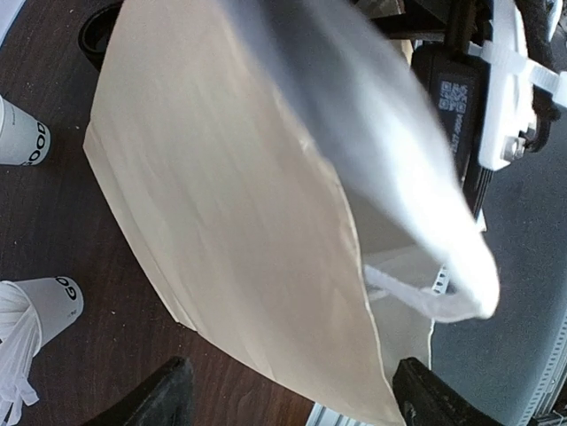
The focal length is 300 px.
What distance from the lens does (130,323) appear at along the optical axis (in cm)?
33.1

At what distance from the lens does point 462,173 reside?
0.069 meters

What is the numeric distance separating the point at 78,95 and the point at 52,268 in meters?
0.243

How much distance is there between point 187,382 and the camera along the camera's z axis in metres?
0.095

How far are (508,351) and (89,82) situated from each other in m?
0.769

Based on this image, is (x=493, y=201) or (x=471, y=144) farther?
(x=493, y=201)

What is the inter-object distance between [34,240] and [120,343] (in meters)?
0.193

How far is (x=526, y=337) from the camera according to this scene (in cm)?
38.0

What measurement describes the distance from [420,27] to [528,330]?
0.522 metres

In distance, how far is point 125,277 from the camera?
330 mm

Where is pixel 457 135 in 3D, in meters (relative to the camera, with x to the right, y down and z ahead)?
(0.043, -0.022, 0.066)

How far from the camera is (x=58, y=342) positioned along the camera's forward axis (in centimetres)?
32.1

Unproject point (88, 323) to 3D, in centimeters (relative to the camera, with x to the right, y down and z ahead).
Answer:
(-27.6, 13.8, 32.6)

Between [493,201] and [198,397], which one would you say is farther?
[493,201]

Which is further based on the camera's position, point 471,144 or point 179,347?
point 179,347

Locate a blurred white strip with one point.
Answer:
[390, 169]

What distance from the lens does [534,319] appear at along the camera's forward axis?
1.246 feet

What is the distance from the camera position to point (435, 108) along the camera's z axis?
0.068 metres
